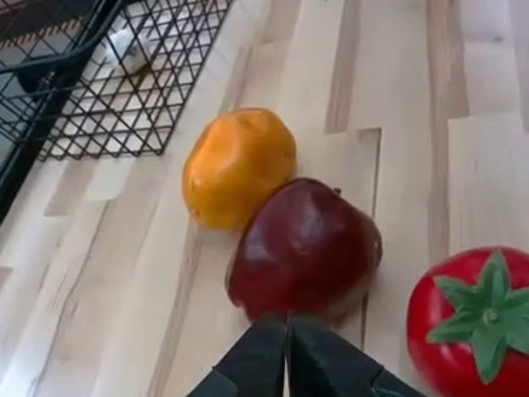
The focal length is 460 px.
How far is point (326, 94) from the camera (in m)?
0.37
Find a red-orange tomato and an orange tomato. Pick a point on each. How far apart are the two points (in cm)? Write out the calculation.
Red-orange tomato: pixel (519, 379), depth ≈ 16.9 cm
Orange tomato: pixel (240, 165), depth ≈ 28.6 cm
Offset in the image plane ≈ 14.5 cm
Depth offset = 28.6 - 16.9 = 11.7 cm
Distance = √(offset in the image plane² + depth offset²) = √(14.5² + 11.7²) = 18.6 cm
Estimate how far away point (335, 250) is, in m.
0.22
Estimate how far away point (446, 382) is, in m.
0.18
